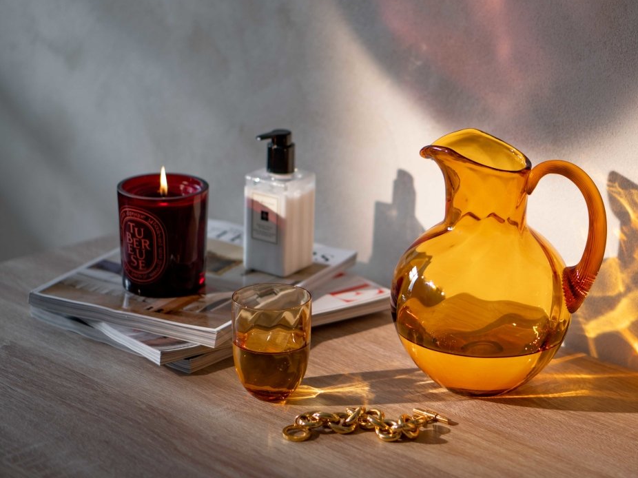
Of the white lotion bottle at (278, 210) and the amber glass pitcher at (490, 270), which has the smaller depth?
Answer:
the amber glass pitcher
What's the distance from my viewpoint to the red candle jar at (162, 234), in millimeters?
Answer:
roughly 1144 mm
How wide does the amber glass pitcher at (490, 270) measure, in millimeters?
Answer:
roughly 217 mm
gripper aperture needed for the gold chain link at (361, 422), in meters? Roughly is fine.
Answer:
roughly 0.02 m
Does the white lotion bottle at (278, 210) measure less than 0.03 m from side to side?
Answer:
no
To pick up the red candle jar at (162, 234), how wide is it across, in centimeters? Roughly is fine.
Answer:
roughly 8 cm
